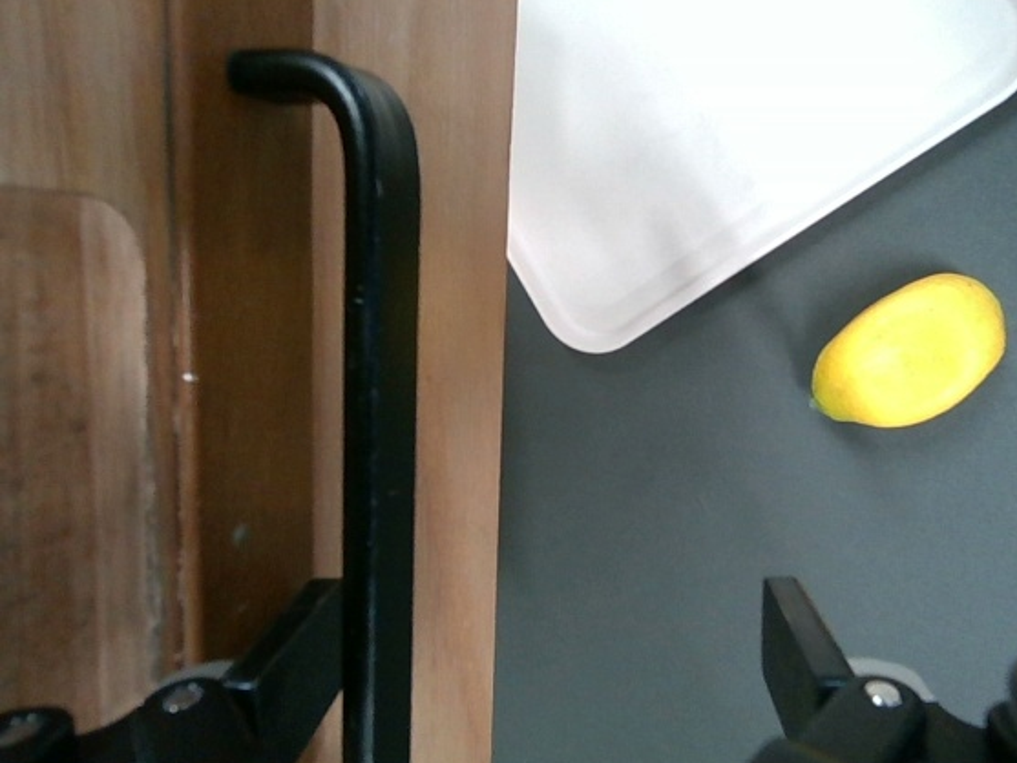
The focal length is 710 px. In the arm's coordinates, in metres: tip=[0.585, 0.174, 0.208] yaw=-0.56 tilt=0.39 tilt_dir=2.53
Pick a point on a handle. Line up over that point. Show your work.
Handle: at (384, 188)
Spot straight below the gripper: (742, 406)
Offset right in the picture ≈ -0.010 m
Offset up in the picture ≈ 0.084 m
Picture right, in the arm's axes = (cos(yaw), sin(yaw)) = (cos(-0.56), sin(-0.56)) = (0.847, -0.531)
Picture up, in the arm's axes = (-sin(yaw), cos(yaw)) = (0.531, 0.847)
Move = offset right · picture right + offset up · picture up = -0.010 · (0.847, -0.531) + 0.084 · (0.531, 0.847) = (0.036, 0.076) m
New position = tip + move = (0.585, 0.174) + (0.036, 0.076) = (0.621, 0.250) m
Distance to move = √(0.036² + 0.076²) = 0.084 m
Lined up before moving (within 0.02 m)? 0.084 ≥ 0.02, so no
